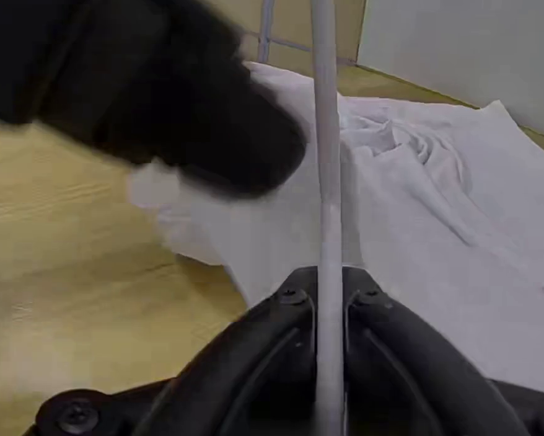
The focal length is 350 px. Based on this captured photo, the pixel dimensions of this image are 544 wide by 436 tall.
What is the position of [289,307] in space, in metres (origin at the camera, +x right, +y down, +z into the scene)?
(0.004, 0.024, 0.092)

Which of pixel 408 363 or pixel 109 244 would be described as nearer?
pixel 408 363

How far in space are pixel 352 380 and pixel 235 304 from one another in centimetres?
14.0

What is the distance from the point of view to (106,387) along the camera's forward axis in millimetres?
167

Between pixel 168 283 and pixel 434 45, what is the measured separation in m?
0.63

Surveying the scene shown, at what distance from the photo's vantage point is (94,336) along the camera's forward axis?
0.627 feet

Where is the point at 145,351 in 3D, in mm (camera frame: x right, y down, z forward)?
(-72, 78, 188)

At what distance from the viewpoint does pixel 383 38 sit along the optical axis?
0.66 m

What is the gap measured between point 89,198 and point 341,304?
0.27 m

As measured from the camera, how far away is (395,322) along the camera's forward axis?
8.1 cm

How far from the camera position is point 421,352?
0.07 m

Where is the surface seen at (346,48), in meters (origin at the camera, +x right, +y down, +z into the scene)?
(0.173, -0.402, 0.760)

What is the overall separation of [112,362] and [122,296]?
0.162 feet

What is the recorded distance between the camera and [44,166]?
0.33m

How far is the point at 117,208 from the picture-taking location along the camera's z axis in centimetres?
28.9

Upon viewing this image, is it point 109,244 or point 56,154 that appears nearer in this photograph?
point 109,244

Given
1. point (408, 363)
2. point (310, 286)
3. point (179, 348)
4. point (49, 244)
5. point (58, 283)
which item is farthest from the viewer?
point (49, 244)

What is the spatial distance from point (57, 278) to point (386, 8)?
74.1 centimetres

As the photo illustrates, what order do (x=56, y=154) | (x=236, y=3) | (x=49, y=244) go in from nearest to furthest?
1. (x=49, y=244)
2. (x=56, y=154)
3. (x=236, y=3)

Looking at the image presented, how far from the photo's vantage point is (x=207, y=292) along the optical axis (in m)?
0.23

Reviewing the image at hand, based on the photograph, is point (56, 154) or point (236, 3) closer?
point (56, 154)

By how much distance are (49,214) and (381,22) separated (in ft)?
2.33

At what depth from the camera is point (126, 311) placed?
209mm
